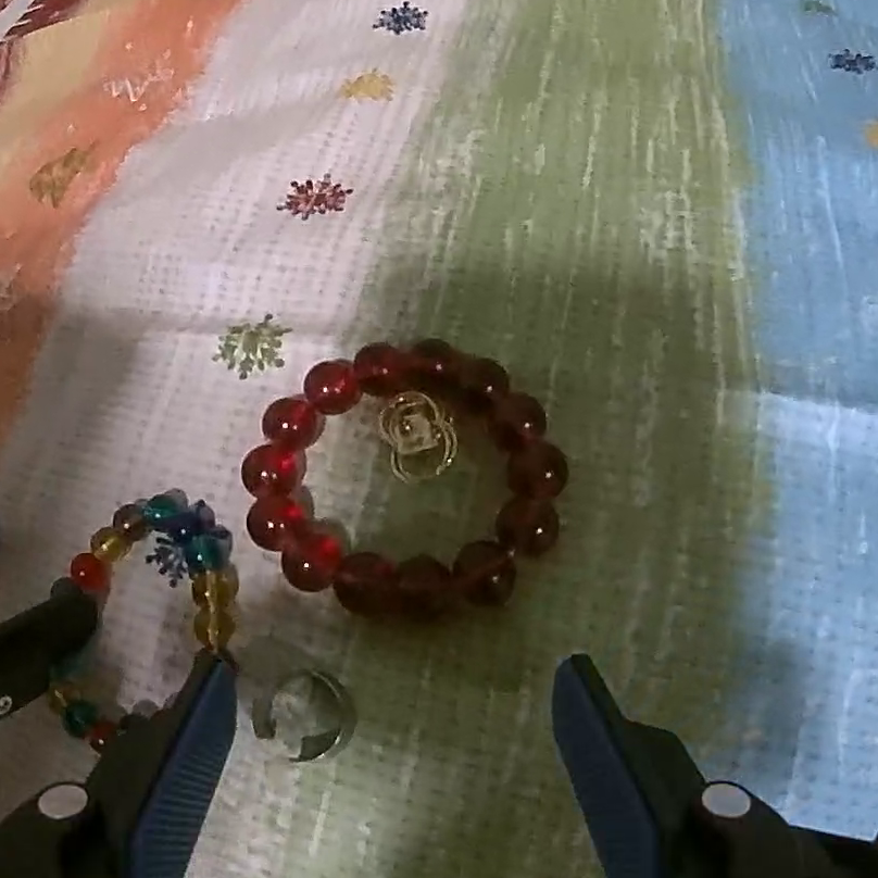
Input: How much distance separates the camera from the floral blanket at [829, 155] (m)? Number only.
Output: 0.161
Input: i need the depth for the small gold charm at [418, 430]
Give it in m. Number only.
Output: 0.158
Input: What would you say the width of the small gold charm at [418, 430] is (m)? Number only.
Output: 0.016
Input: Straight-line distance, the floral blanket at [829, 155] to the small gold charm at [418, 430] (m)? Number only.
Output: 0.166
